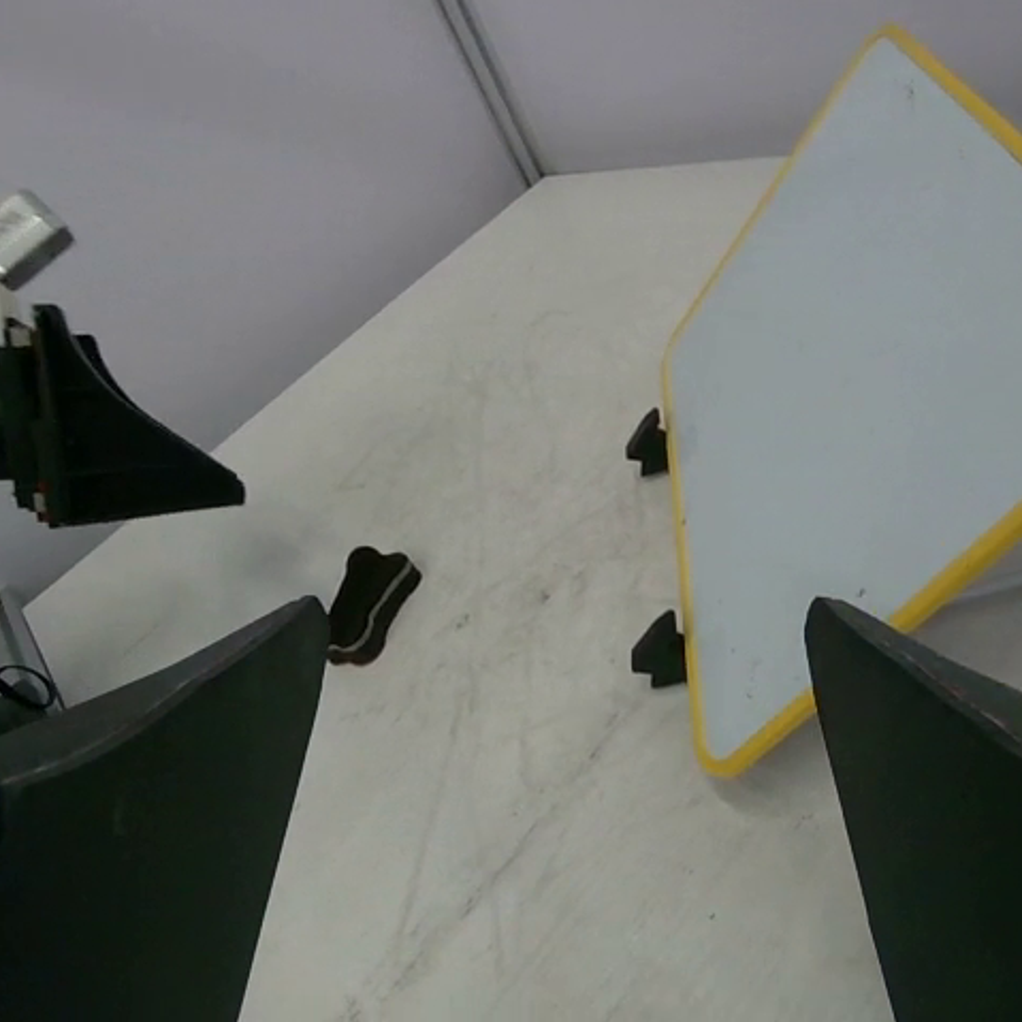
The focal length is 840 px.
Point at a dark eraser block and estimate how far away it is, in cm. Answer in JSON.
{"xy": [378, 581], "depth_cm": 48.6}
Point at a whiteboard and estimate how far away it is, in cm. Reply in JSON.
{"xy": [933, 336], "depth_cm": 26.3}
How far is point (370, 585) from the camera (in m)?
0.484
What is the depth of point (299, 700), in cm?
13.4
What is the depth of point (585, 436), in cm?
53.7
